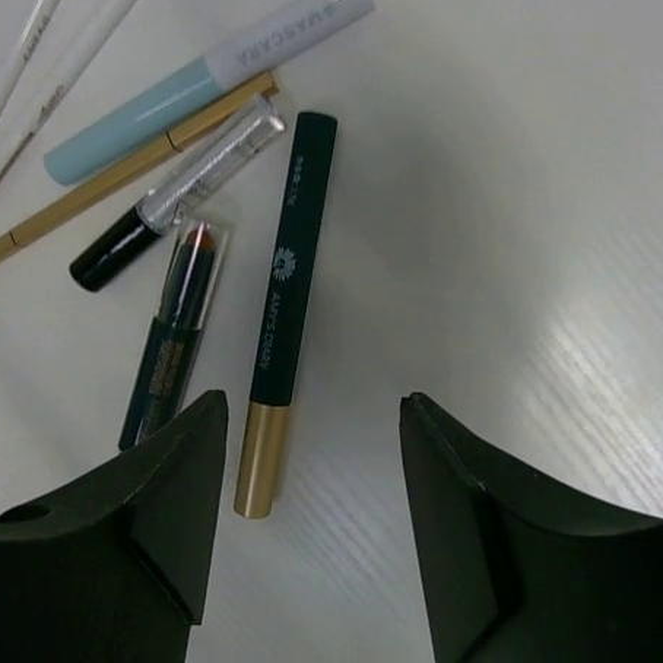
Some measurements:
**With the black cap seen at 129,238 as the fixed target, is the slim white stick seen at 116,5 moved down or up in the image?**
Down.

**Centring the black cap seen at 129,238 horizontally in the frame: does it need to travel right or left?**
Right.

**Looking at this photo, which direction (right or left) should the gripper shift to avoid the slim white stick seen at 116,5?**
Right.

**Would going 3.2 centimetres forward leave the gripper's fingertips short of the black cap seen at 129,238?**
Yes.

